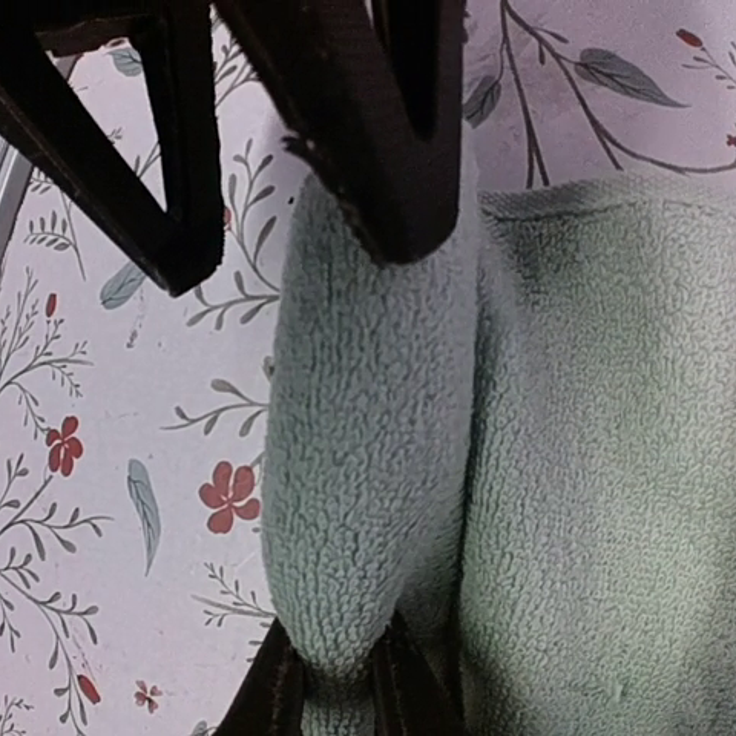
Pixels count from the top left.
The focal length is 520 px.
Give me the side offset to the pale mint-green terry towel seen at (546, 430), measured from the fingertips. Use a full sentence.
Answer:
Measured sideways from the fingers, the position of the pale mint-green terry towel seen at (546, 430) is 41 mm to the right.
Quick one: in the hand's frame, is the pale mint-green terry towel seen at (546, 430) up or down from the tool line, and how far? Use a full sentence.
Answer:
Seen from the wrist camera, the pale mint-green terry towel seen at (546, 430) sits off the gripper axis vertically, at 35 mm up.
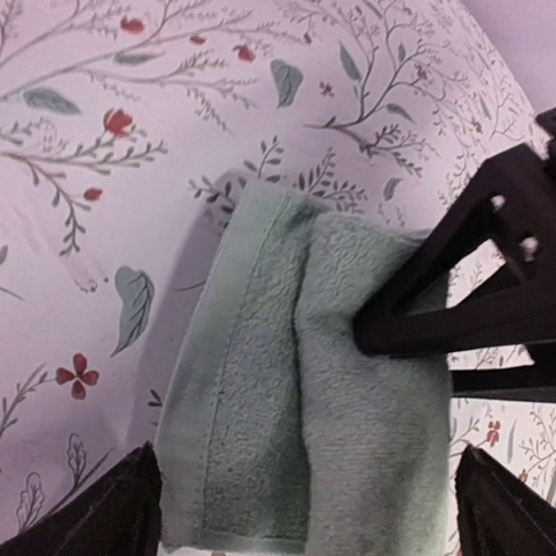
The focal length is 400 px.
Give me the side offset to the pale mint-green terry towel seen at (301, 445), measured from the fingertips. Use a full sentence.
Answer:
Measured sideways from the fingers, the position of the pale mint-green terry towel seen at (301, 445) is 2 mm to the left.
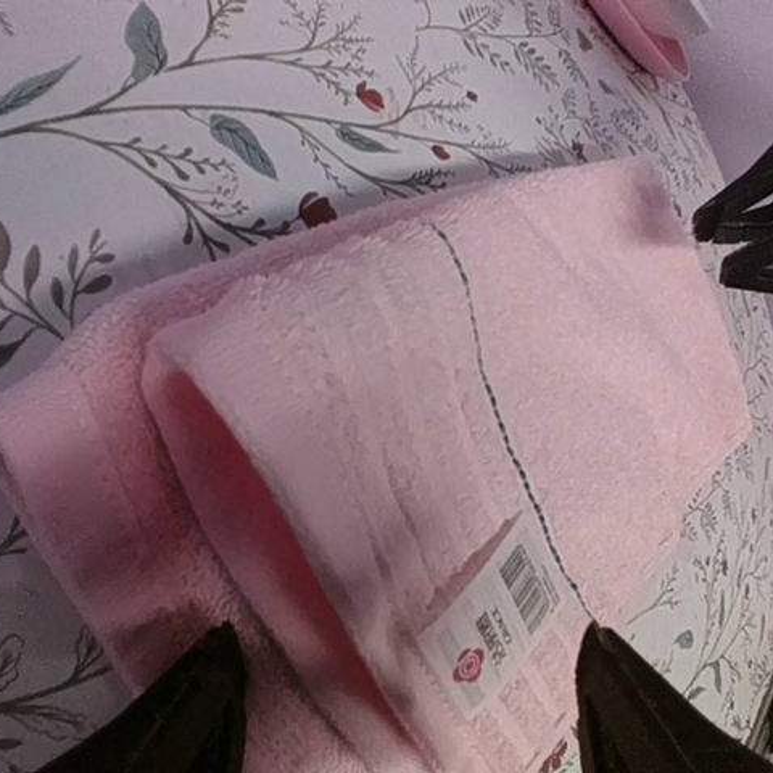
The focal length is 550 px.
Give me the side offset to the pink saucer seen at (665, 63), measured from the fingertips. Use a full sentence.
Answer:
Measured sideways from the fingers, the position of the pink saucer seen at (665, 63) is 201 mm to the right.
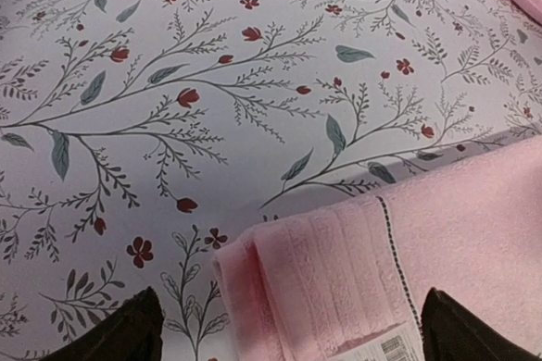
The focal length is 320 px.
Give me the side offset to the pink towel seen at (488, 230), measured from the fingertips. Use a full sentence.
Answer:
Measured sideways from the fingers, the position of the pink towel seen at (488, 230) is 130 mm to the right.
